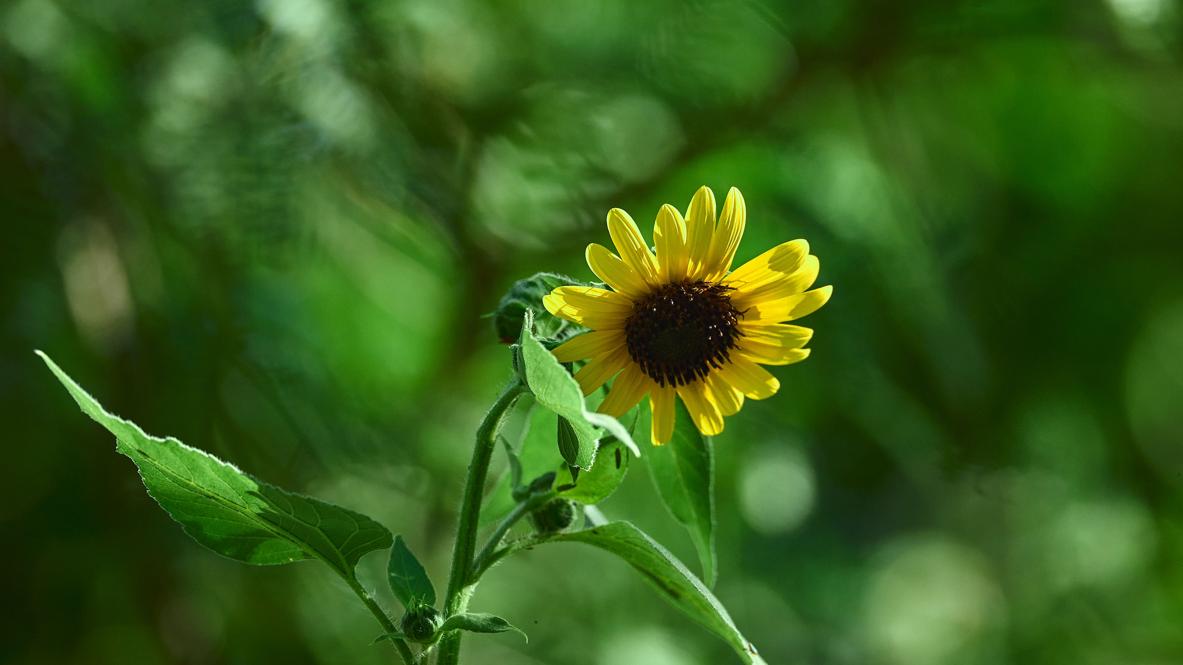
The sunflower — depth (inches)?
9.9 inches
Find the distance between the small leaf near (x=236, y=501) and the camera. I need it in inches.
8.6 inches
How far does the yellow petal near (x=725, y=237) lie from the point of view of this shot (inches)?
9.9 inches
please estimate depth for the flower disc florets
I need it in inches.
9.8 inches
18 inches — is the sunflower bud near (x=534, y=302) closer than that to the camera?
Yes
